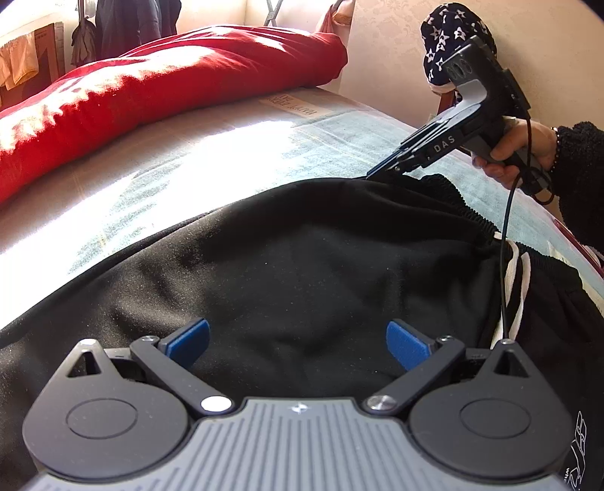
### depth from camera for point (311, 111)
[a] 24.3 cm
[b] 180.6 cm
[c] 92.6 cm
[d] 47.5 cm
d

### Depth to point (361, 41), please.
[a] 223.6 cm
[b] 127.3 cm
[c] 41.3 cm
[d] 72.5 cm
b

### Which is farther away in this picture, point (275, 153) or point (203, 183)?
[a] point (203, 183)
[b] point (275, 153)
b

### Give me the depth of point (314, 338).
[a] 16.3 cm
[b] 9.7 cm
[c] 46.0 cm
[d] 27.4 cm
a

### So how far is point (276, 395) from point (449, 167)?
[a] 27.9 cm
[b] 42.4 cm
b

